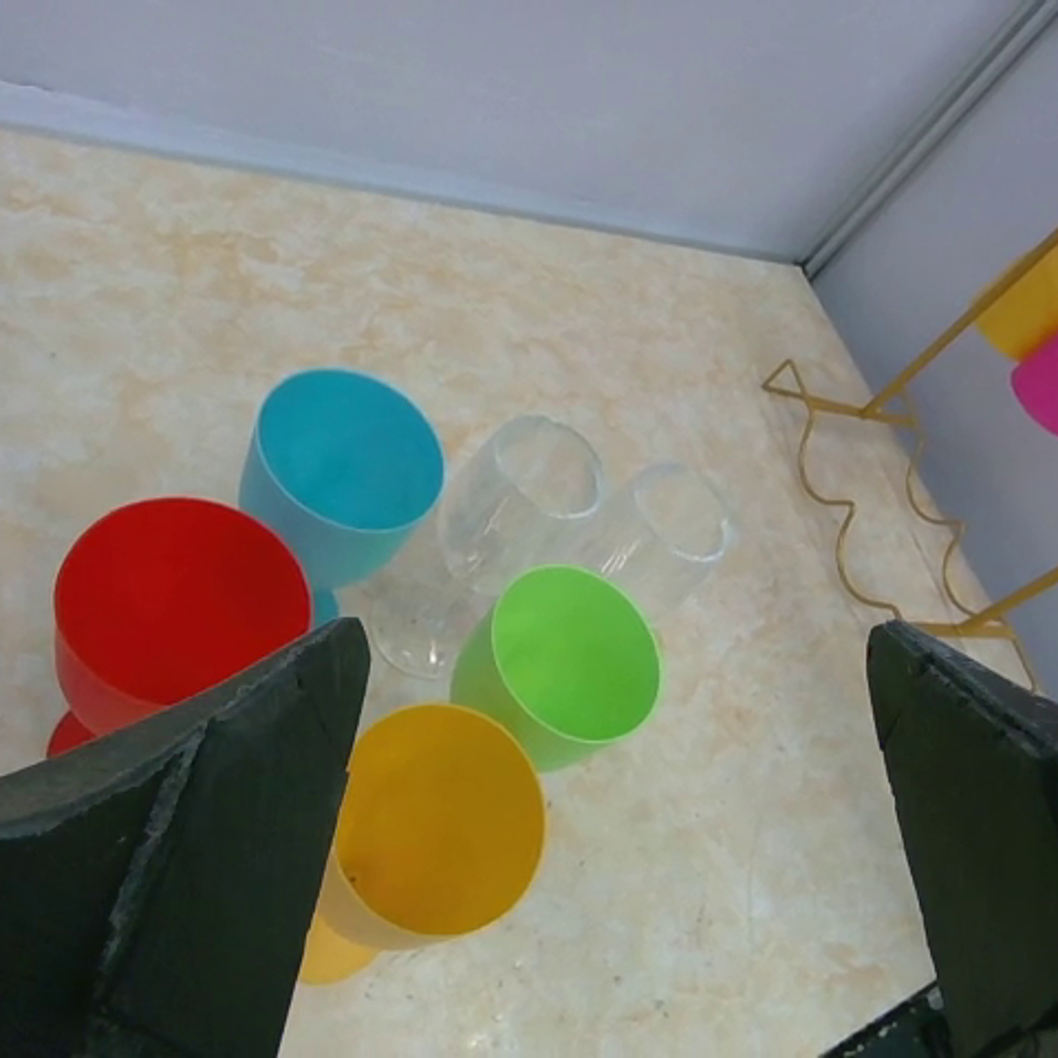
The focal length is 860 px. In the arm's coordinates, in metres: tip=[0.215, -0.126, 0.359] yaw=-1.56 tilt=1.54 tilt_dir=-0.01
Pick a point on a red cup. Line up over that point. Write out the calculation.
Red cup: pixel (177, 589)
Where the gripper would land: (352, 895)
Error right in the picture: about -0.083 m
Error up in the picture: about 0.114 m
Picture right, in the arm's axes = (cos(yaw), sin(yaw)) = (cos(-1.56), sin(-1.56)) = (0.011, -1.000)
Picture up, in the arm's axes = (-sin(yaw), cos(yaw)) = (1.000, 0.011)
Move = error right * picture right + error up * picture up = -0.083 * (0.011, -1.000) + 0.114 * (1.000, 0.011) = (0.113, 0.084) m
Target = tip + move = (0.215, -0.126) + (0.113, 0.084) = (0.328, -0.042) m
Distance to move = sqrt(0.113^2 + 0.084^2) = 0.141 m
Lined up before moving (within 0.02 m)? 0.141 >= 0.02, so no
